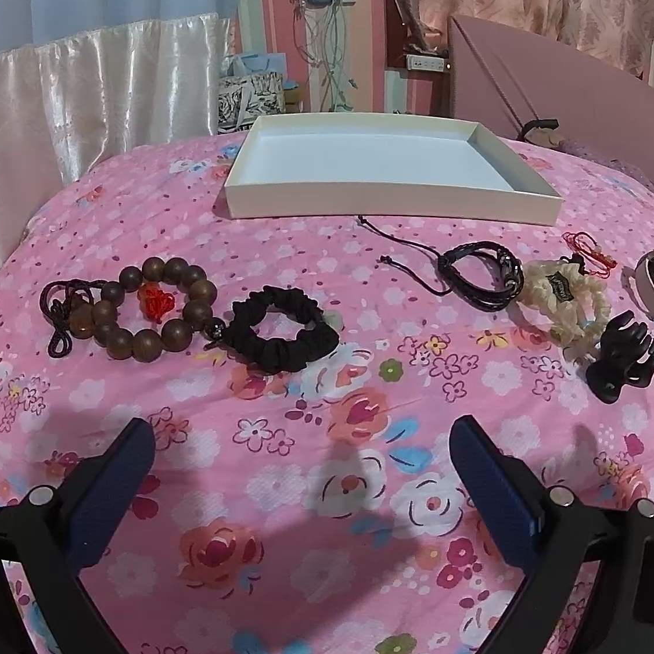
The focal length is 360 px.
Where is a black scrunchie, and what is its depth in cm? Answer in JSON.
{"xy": [276, 355], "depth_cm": 19.2}
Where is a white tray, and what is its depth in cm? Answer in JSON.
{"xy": [298, 164], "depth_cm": 39.5}
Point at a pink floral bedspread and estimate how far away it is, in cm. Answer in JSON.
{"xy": [301, 546], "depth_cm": 13.4}
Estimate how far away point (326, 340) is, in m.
0.199
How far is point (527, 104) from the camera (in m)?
1.000
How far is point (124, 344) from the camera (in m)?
0.207
